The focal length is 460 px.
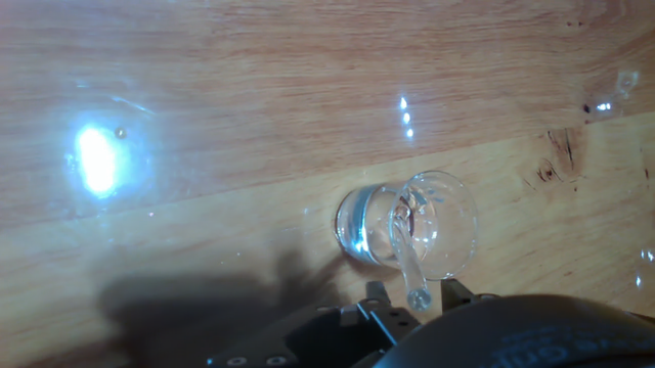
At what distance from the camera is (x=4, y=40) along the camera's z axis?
0.938 ft

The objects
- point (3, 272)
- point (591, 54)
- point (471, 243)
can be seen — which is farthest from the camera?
point (591, 54)

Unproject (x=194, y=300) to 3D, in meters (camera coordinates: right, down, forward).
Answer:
(-0.097, 0.080, 0.323)

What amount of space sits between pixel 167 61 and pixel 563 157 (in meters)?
0.386

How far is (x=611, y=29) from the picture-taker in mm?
517

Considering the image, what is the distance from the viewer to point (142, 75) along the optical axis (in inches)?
12.51

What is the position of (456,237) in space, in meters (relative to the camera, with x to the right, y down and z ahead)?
(0.107, 0.045, 0.405)

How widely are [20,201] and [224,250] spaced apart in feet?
0.422

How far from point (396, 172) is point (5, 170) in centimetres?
27.8

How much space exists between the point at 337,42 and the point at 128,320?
10.19 inches

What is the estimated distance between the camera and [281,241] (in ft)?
1.152

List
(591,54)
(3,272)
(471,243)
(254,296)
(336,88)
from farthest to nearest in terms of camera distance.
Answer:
1. (591,54)
2. (471,243)
3. (336,88)
4. (254,296)
5. (3,272)

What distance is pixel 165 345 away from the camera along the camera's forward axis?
31.4cm

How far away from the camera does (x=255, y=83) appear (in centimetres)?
34.9

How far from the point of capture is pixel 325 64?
37.4cm

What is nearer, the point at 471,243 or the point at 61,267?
the point at 61,267

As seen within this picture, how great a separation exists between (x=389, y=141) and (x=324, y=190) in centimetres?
7.4

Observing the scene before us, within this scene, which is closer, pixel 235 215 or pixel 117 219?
pixel 117 219

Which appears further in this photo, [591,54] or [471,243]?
[591,54]

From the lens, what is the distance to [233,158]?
34.0 centimetres

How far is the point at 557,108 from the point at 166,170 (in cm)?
38.4

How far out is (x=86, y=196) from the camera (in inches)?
11.80

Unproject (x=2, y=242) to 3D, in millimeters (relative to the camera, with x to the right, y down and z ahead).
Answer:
(-200, 34, 280)
